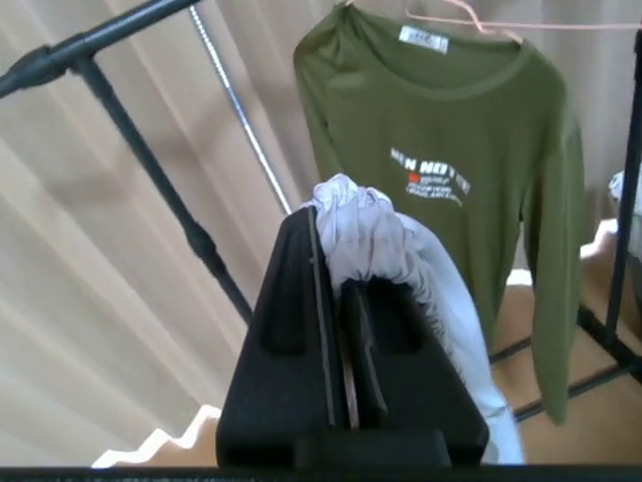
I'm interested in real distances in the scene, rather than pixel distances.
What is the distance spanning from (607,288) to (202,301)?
105.8 centimetres

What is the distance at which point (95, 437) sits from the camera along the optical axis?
1.200 metres

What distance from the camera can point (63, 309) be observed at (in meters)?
0.888

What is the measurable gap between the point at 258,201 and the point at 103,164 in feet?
0.937

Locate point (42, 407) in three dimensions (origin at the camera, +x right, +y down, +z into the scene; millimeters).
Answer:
(-712, 427, 1056)

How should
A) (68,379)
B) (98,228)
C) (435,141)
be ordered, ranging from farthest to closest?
(68,379) > (98,228) > (435,141)

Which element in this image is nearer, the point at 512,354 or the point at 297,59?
the point at 297,59

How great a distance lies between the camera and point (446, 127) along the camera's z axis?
520 millimetres

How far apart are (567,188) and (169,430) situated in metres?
1.219

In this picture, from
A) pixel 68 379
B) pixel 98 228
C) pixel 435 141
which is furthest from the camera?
pixel 68 379

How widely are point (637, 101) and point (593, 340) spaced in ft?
2.146

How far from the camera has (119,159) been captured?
28.23 inches

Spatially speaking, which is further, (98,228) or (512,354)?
(512,354)

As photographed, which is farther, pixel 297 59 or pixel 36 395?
pixel 36 395

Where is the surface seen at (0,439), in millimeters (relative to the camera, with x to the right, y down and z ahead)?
(-857, 533, 1097)

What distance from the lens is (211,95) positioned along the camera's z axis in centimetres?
69.7

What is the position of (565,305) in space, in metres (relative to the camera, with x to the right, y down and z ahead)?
(0.332, 0.089, 0.610)

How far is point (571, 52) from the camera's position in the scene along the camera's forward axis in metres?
0.881

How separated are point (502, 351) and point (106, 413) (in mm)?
1089

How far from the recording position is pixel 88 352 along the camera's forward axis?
98.1 centimetres

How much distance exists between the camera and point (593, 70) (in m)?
0.920

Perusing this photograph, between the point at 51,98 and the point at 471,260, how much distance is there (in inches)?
26.87

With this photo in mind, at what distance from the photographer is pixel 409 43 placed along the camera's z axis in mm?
478
